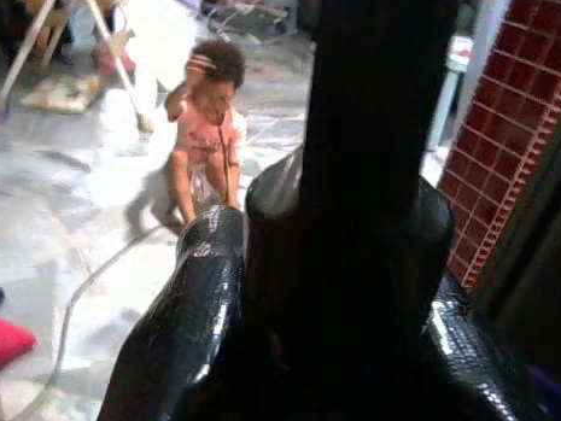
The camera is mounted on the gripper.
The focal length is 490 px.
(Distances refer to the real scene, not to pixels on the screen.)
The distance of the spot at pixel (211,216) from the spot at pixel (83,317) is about 120.1 centimetres.
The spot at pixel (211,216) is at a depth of 8.8 centimetres.
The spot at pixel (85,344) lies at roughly 110.5 centimetres from the camera.
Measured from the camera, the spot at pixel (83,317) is 116.7 centimetres away.
